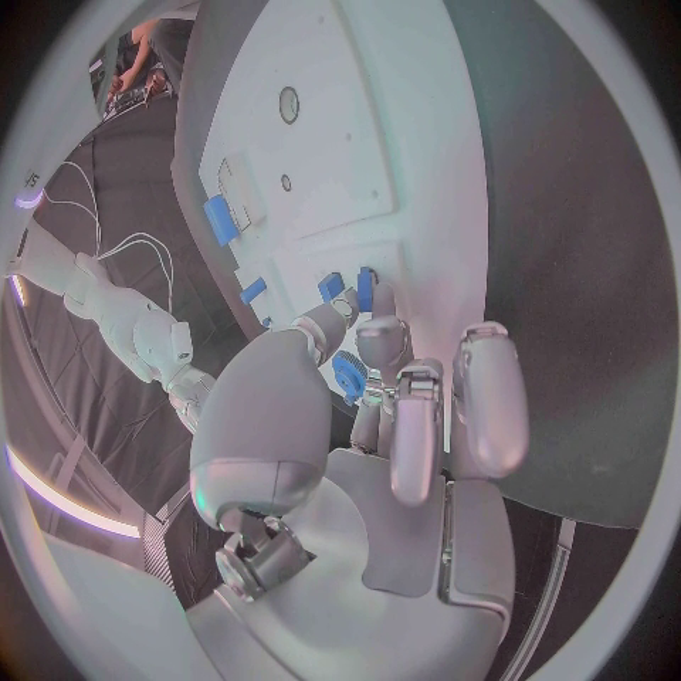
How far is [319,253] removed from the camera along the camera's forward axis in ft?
0.559

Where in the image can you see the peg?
(368, 288)

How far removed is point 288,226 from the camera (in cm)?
17.0

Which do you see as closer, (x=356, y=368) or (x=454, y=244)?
(x=454, y=244)

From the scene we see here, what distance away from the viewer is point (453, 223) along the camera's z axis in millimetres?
89

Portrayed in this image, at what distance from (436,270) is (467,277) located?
20mm

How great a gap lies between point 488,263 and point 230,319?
133.9cm

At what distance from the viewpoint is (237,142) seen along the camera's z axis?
148mm

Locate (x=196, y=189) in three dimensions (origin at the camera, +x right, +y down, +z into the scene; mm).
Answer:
(-334, -275, 307)

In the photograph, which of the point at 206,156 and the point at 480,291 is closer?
the point at 480,291

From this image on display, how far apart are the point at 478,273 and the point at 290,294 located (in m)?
0.222

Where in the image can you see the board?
[341, 115]

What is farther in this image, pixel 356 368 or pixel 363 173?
pixel 356 368

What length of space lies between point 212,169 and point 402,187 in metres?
0.302

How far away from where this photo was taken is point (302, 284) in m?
0.218

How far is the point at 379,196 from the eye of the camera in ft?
0.330

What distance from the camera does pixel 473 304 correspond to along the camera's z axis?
0.106 m

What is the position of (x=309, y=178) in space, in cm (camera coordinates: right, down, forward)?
(-2.6, -9.7, 12.2)

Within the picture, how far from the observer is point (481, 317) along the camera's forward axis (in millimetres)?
107
